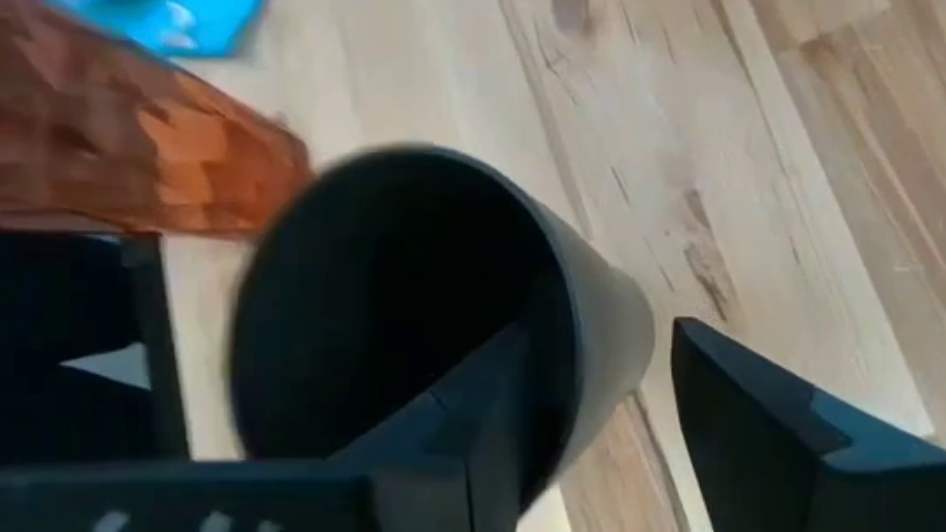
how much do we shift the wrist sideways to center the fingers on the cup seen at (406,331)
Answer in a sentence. With respect to the gripper tips, the lateral displacement of the cup seen at (406,331) is 5.5 centimeters left.
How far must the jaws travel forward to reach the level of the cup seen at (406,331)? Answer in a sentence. The forward offset of the cup seen at (406,331) from the gripper's fingertips along the tool axis is 5.5 centimeters.
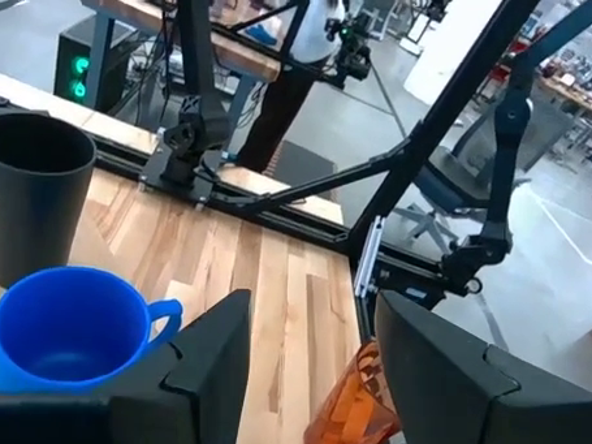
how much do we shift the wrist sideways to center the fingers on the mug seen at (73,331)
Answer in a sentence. With respect to the gripper tips, the lateral displacement of the mug seen at (73,331) is 15.9 centimeters left.
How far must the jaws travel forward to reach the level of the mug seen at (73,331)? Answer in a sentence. The forward offset of the mug seen at (73,331) from the gripper's fingertips along the tool axis is 16.0 centimeters.
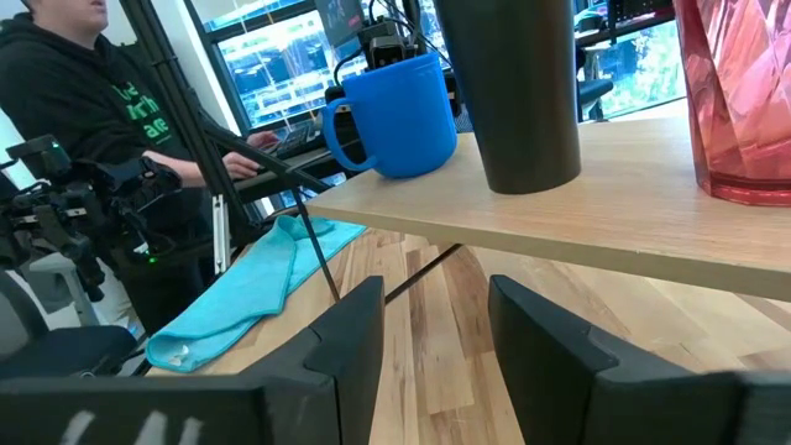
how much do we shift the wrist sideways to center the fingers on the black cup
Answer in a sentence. With respect to the gripper tips, the lateral displacement of the black cup is 4.9 centimeters right.
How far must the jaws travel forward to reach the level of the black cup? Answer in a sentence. The forward offset of the black cup from the gripper's fingertips along the tool axis is 13.9 centimeters.
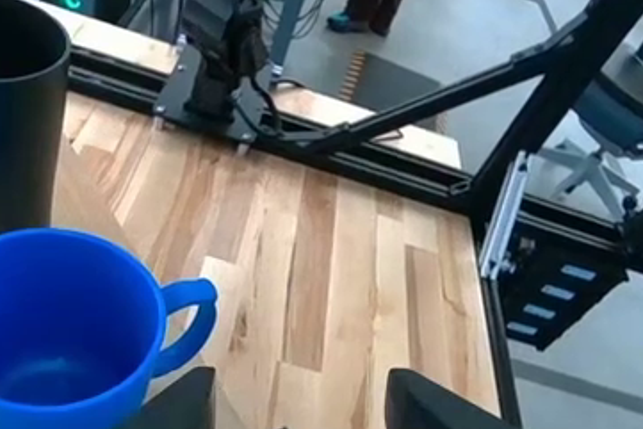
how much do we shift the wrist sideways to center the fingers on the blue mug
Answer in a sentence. With respect to the gripper tips, the lateral displacement of the blue mug is 11.2 centimeters left.
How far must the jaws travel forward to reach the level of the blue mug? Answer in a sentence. The forward offset of the blue mug from the gripper's fingertips along the tool axis is 15.8 centimeters.
